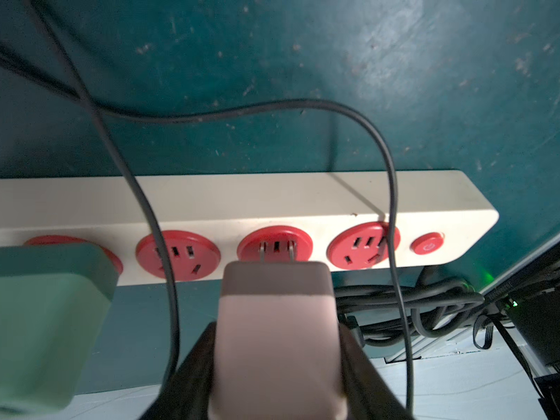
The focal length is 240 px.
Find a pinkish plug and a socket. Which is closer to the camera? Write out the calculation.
Pinkish plug: pixel (275, 316), depth ≈ 7.8 cm
Socket: pixel (275, 236), depth ≈ 10.1 cm
Depths: 7.8 < 10.1
Closer to the camera: pinkish plug
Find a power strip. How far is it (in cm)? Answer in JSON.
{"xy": [221, 202], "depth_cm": 10.0}
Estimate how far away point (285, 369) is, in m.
0.07
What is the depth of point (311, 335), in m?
0.08
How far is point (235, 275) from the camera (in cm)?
8.4
